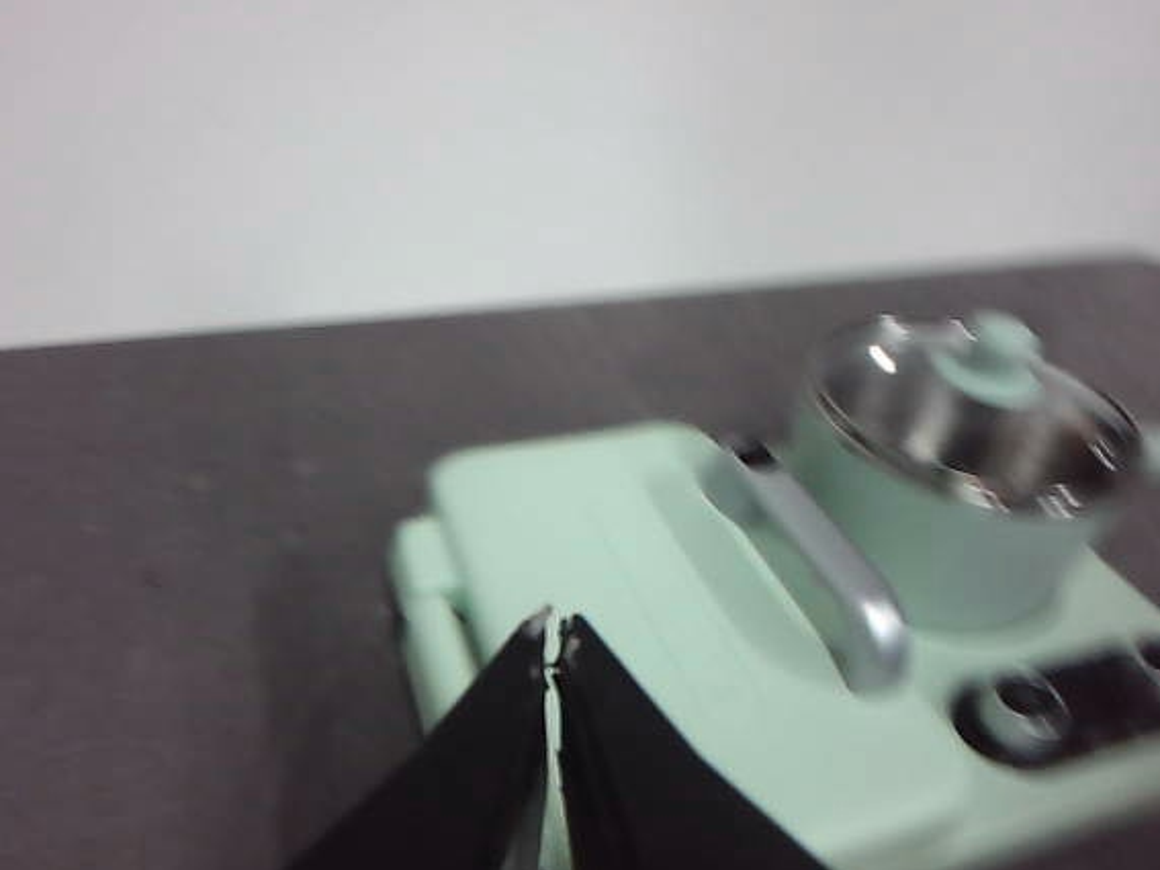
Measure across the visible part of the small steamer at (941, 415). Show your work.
Physical span ≈ 15.8 cm
Opposite edges: (859, 327), (1076, 561)
Span in the image = √((1076 - 859)² + (561 - 327)²) = 319 px
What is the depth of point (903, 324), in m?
0.513
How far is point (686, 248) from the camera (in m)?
0.860
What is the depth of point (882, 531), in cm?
43.5
